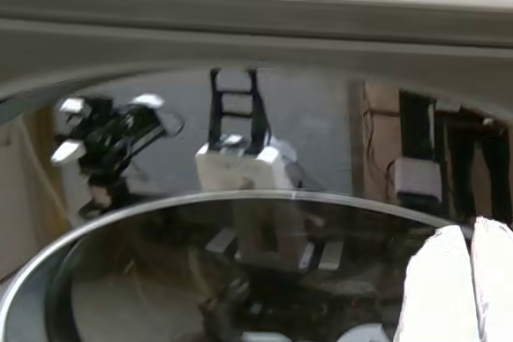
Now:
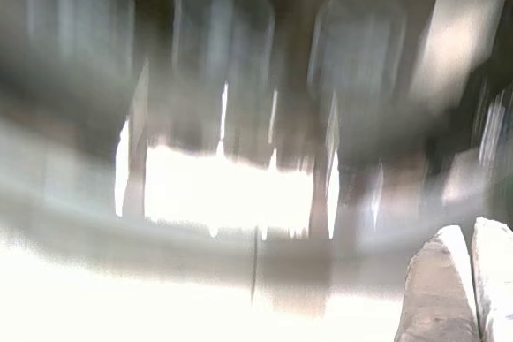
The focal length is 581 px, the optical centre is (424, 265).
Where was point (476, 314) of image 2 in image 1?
on the gripper
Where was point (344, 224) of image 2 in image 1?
out of view
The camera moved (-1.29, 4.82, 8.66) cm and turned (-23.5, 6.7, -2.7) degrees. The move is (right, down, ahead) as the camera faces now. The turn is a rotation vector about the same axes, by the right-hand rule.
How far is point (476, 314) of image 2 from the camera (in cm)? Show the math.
Match in image 1: it moves with the camera, so can't triangulate
Depth ≈ 10.1 cm
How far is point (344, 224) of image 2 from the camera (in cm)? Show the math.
Match in image 1: out of view, so can't triangulate
Depth ≈ 49.3 cm
